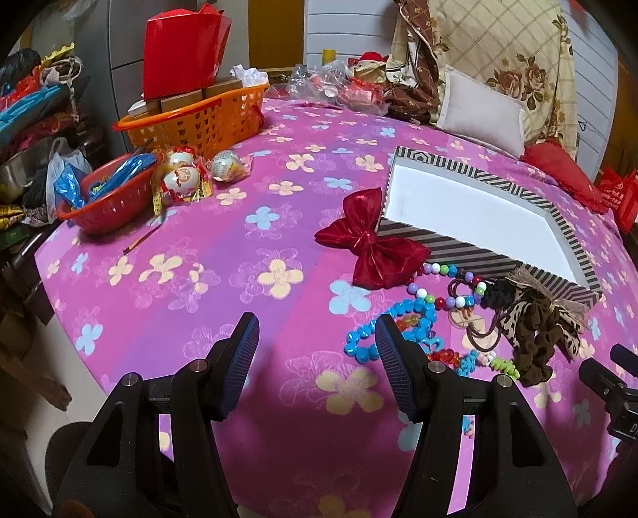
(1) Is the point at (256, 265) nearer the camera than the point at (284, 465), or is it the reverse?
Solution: The point at (284, 465).
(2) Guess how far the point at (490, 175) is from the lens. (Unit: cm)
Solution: 32.5 cm.
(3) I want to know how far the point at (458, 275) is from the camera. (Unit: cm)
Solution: 21.9 cm.
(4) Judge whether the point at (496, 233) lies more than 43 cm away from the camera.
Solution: No.
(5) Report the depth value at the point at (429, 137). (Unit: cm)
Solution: 58.2 cm.
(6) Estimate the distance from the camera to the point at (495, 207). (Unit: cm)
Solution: 33.6 cm.
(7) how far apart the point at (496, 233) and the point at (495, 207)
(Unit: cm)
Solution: 9.3 cm.
